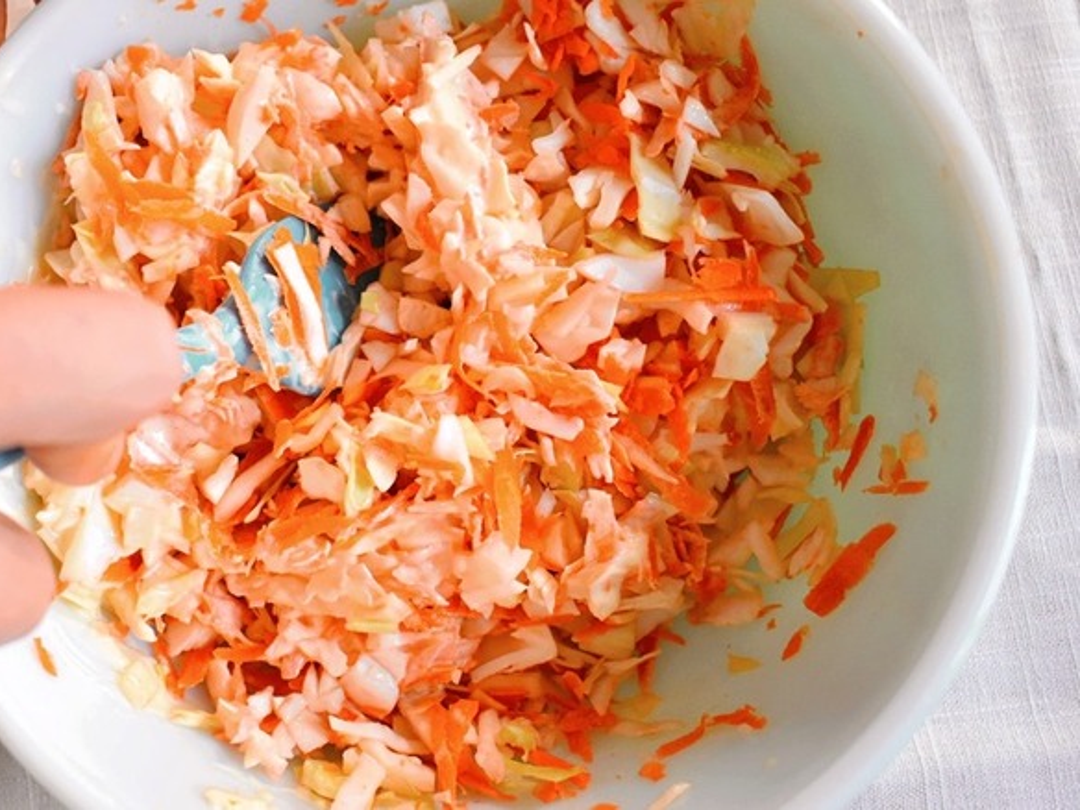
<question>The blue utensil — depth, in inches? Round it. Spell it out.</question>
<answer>fifteen inches</answer>
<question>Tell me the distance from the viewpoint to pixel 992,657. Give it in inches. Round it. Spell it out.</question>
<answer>seventeen inches</answer>
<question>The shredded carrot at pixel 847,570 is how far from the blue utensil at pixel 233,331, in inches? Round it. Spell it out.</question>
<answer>five inches</answer>
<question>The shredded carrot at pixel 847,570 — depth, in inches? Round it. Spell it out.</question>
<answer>fifteen inches</answer>
